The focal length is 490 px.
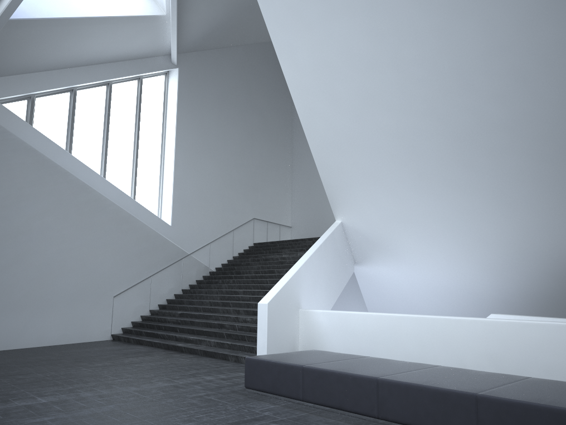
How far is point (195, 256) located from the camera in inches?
721

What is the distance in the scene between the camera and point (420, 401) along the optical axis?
16.8 feet

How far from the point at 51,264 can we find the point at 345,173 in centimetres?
830

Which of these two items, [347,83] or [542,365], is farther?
[347,83]

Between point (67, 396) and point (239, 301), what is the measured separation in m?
7.84

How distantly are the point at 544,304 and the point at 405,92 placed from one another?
658 centimetres

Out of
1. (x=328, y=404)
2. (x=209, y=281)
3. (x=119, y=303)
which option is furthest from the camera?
(x=209, y=281)

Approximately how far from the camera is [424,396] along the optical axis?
5.09m

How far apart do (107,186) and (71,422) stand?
33.9 ft

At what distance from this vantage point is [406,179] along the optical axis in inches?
476

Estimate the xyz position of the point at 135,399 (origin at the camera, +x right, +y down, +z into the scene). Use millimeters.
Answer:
(-2052, 2593, 6853)

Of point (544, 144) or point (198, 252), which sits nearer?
point (544, 144)

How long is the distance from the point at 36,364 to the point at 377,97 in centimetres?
893

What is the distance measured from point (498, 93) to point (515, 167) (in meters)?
1.71

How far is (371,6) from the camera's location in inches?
358

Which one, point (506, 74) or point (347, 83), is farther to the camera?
point (347, 83)

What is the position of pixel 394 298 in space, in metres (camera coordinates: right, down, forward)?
(3.89, 3.00, 17.22)

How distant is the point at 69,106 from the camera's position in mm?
14708

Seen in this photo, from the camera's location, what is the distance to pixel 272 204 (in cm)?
2330

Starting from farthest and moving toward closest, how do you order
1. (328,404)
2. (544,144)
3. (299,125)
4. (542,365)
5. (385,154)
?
1. (299,125)
2. (385,154)
3. (544,144)
4. (542,365)
5. (328,404)

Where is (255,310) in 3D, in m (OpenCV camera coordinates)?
(-0.71, 2.57, 12.89)

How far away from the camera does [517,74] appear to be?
8.27 metres

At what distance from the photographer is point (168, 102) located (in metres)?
18.2
